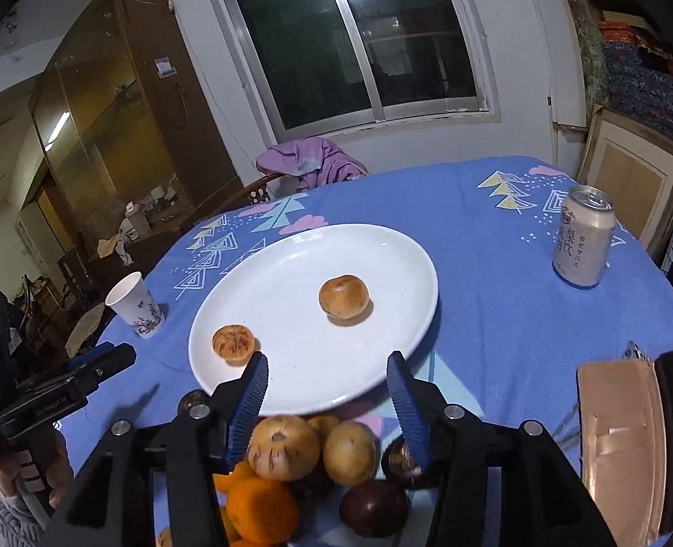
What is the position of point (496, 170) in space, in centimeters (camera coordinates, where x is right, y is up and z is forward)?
(30.2, 19.7, 44.1)

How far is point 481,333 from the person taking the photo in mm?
217

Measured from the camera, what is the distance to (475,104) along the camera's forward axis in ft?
3.56

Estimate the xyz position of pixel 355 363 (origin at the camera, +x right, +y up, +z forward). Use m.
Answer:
(0.016, -0.074, 0.223)

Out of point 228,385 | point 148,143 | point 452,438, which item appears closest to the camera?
point 452,438

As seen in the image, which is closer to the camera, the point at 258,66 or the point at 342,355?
the point at 342,355

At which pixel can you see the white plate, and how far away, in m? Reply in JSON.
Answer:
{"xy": [281, 386], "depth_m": 0.221}

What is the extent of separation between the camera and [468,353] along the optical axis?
0.679ft

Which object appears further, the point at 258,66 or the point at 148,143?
the point at 258,66

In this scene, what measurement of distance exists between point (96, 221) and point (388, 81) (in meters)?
1.97

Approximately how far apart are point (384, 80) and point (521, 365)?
4.558 feet

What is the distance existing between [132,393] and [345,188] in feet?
1.64

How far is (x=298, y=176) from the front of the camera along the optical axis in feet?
3.61

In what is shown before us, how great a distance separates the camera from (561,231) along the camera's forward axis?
21.2 cm

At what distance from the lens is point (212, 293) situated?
319 millimetres

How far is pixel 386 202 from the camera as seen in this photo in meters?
0.45

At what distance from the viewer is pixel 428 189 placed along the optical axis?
0.45 m

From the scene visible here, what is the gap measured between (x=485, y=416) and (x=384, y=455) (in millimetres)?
78
